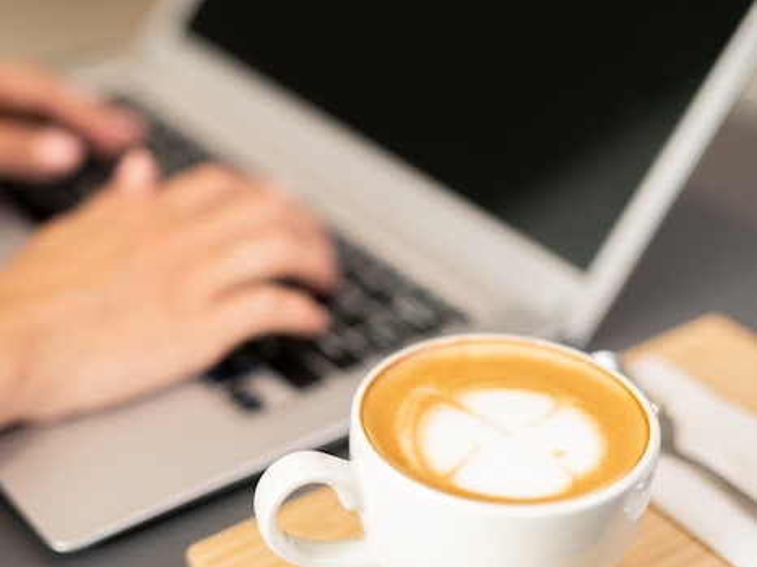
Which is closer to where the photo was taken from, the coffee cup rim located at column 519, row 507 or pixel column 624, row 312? the coffee cup rim located at column 519, row 507
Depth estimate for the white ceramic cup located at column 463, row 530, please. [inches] 23.4 inches
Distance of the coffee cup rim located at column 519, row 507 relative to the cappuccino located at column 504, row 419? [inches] 1.9 inches
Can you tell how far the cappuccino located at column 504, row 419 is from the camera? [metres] 0.631 metres
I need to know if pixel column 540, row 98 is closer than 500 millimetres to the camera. no
